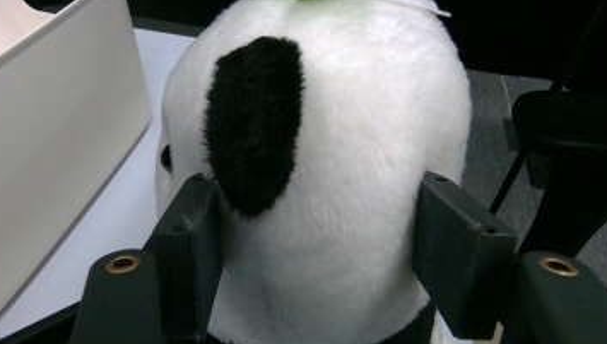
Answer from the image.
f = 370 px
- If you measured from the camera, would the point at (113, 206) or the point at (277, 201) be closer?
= point at (277, 201)
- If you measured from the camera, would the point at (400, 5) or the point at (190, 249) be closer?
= point at (190, 249)
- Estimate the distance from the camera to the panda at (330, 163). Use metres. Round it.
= 0.09
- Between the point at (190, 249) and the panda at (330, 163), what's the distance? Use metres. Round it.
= 0.04
